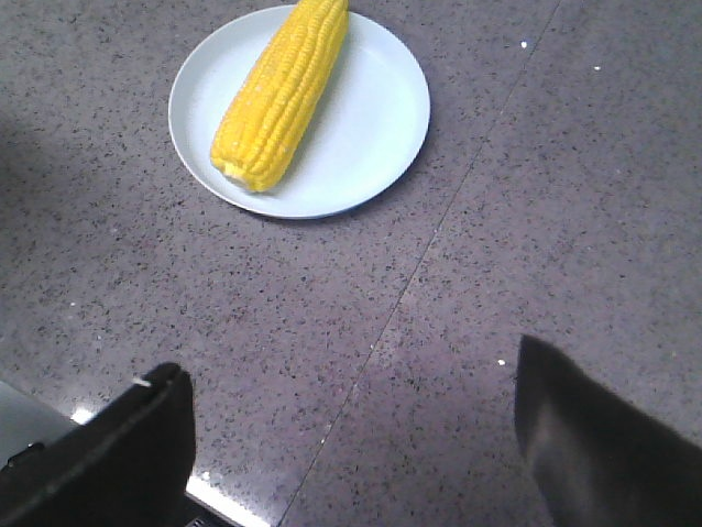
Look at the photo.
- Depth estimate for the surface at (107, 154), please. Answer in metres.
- Somewhere near 0.386 m.
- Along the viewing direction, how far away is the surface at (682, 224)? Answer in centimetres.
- Depth: 37.1 cm.
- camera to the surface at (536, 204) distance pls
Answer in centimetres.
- The depth is 37.6 cm.
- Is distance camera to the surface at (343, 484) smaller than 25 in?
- yes
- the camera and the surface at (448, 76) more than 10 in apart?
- yes
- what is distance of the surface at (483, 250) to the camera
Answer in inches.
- I'd estimate 14.2 in.
